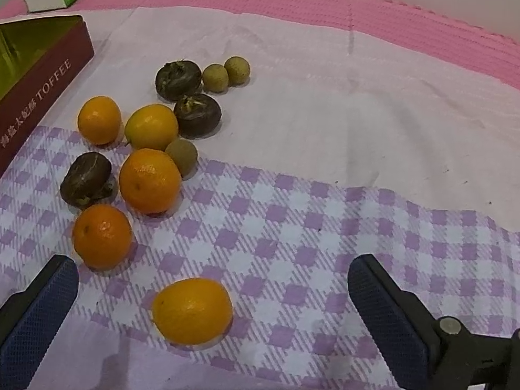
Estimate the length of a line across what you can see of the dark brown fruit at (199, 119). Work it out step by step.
Physical size: about 3.4 cm
Endpoints: (192, 94), (204, 134)
Apparent size = sqrt((204 - 192)^2 + (134 - 94)^2) = 42 px
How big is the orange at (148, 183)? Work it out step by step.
Physical size: about 4.0 cm
Endpoints: (135, 209), (164, 152)
Apparent size = sqrt((164 - 135)^2 + (209 - 152)^2) = 64 px
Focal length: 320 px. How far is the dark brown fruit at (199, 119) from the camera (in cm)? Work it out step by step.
Depth = focal length * physical size / apparent size = 320 * 3.4 / 42 = 25.9 cm
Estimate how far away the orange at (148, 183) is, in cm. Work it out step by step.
Depth = focal length * physical size / apparent size = 320 * 4.0 / 64 = 20.0 cm
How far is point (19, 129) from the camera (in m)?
0.257
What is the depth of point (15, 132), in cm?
25.3
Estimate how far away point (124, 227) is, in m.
0.182
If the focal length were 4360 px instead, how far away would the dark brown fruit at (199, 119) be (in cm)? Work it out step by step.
Depth = focal length * physical size / apparent size = 4360 * 3.4 / 42 = 353.0 cm
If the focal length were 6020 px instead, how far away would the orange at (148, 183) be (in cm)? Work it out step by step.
Depth = focal length * physical size / apparent size = 6020 * 4.0 / 64 = 376.2 cm
